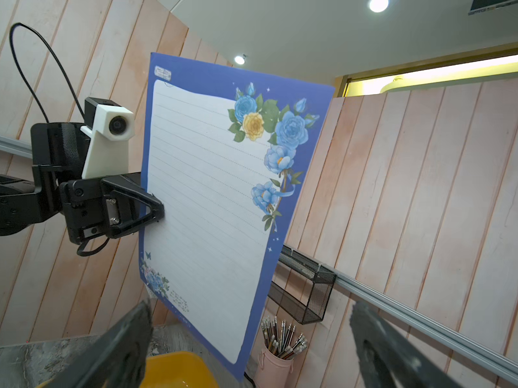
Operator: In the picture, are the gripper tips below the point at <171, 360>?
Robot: no
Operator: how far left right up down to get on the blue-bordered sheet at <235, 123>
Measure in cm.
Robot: 1.4 cm to the left and 5.7 cm up
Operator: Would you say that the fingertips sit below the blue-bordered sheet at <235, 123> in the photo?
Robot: yes
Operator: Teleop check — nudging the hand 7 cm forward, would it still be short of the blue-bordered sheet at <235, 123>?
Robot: yes
